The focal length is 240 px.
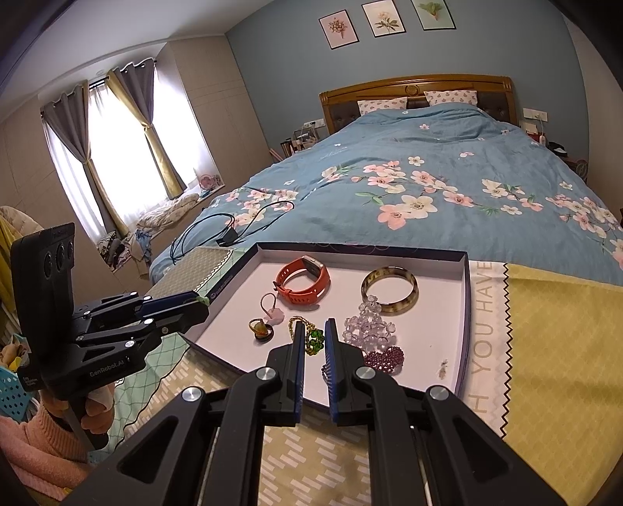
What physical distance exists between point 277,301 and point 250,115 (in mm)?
2917

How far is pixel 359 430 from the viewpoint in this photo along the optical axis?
0.151 meters

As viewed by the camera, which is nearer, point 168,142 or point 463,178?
point 463,178

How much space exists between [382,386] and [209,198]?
2.536 m

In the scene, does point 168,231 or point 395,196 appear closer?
point 395,196

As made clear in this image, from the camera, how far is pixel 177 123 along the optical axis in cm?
194.8

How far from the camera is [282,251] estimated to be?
352 mm

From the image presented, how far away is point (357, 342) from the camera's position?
213 mm

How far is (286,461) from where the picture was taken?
0.143 metres

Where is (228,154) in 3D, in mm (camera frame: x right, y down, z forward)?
(-917, -1254, 2282)

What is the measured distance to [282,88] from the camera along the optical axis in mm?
2067

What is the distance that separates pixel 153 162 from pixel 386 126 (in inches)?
89.17

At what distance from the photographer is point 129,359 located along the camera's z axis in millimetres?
109

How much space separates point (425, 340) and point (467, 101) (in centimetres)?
193.2

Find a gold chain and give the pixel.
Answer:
[310, 351]

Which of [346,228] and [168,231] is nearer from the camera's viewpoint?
[346,228]

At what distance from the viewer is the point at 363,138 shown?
1.325 m

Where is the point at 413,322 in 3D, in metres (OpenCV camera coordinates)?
(0.096, 0.051, 0.212)
